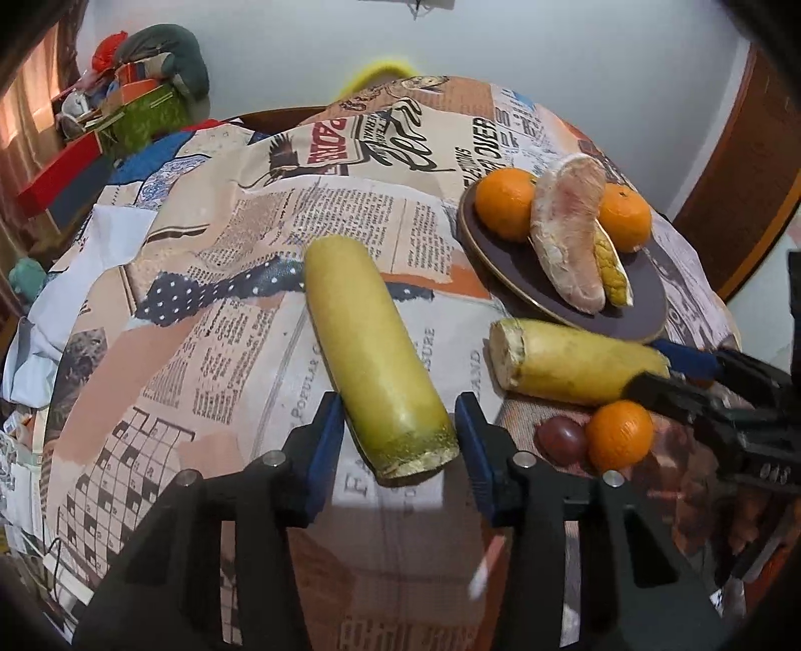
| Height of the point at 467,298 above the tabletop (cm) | 0 |
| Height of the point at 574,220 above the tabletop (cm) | 5 |
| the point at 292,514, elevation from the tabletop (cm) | 4 |
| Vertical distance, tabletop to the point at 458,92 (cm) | 3 |
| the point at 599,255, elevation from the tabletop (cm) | 3 |
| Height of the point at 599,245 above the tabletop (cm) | 4 |
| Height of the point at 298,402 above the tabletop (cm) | 0 |
